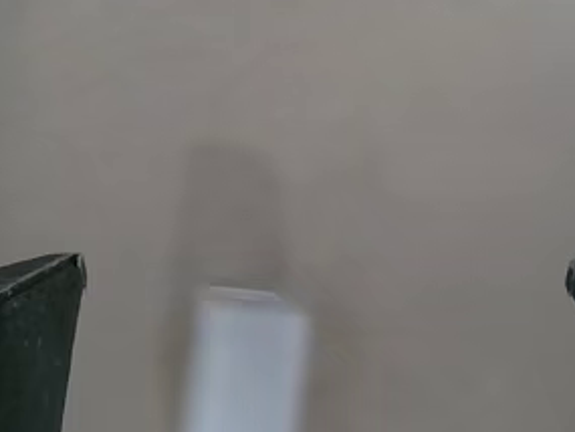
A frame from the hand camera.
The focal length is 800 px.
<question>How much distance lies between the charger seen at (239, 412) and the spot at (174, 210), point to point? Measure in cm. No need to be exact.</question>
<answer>5</answer>
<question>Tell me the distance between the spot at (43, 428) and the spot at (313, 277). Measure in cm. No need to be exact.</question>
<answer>10</answer>
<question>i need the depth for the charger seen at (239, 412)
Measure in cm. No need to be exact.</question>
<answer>16</answer>
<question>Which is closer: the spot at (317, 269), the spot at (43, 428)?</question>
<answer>spot at (43, 428)</answer>
